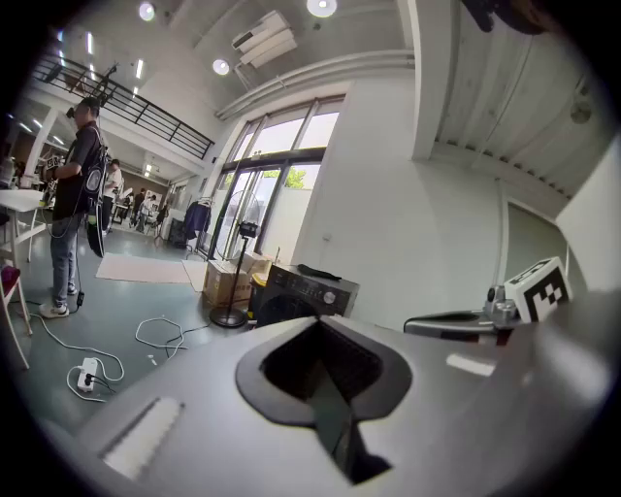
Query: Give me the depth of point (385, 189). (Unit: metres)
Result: 1.45
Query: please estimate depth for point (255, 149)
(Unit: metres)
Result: 3.18
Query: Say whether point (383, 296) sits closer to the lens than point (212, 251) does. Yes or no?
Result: Yes.
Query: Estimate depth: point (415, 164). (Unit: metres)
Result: 1.32
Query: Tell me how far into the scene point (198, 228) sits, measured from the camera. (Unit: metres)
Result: 3.09
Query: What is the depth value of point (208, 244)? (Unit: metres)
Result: 3.30
